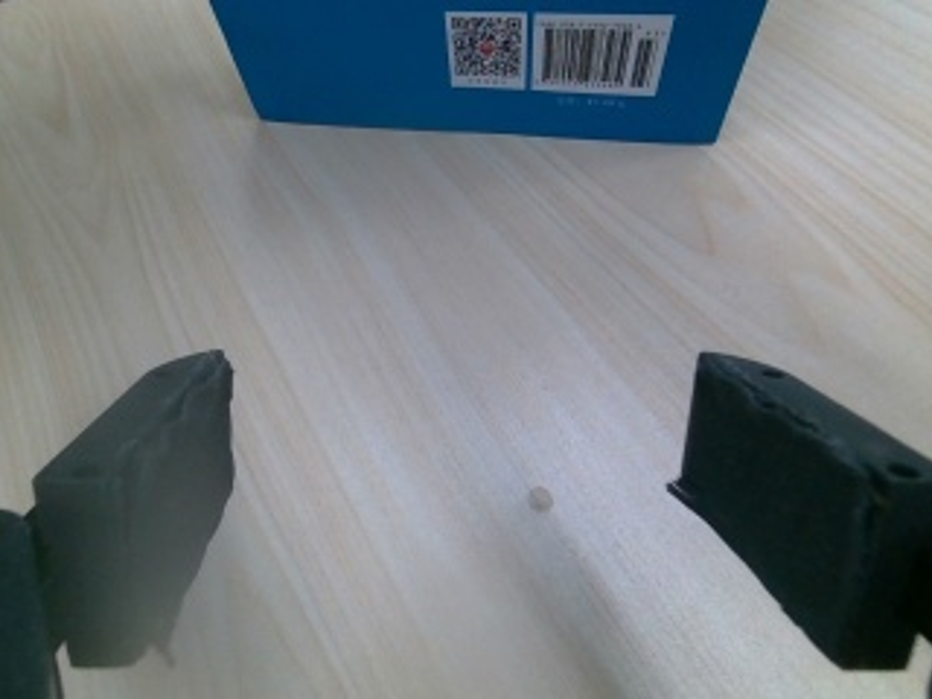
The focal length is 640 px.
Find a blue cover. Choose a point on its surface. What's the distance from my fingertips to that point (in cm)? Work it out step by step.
Where the fingertips would meet: at (454, 385), depth ≈ 11.2 cm
Blue cover: at (348, 62), depth ≈ 21.9 cm
Forward = object depth - fingertip depth = 21.9 - 11.2 = 10.7 cm
Right of the fingertips ≈ -2.8 cm
Down from the fingertips ≈ -10.6 cm
Total distance = √(forward² + right² + down²) = √(10.7² + (-2.8)² + (-10.6)²) = 15.3 cm
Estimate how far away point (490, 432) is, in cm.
17.4
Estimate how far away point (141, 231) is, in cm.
23.5
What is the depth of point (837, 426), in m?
0.072
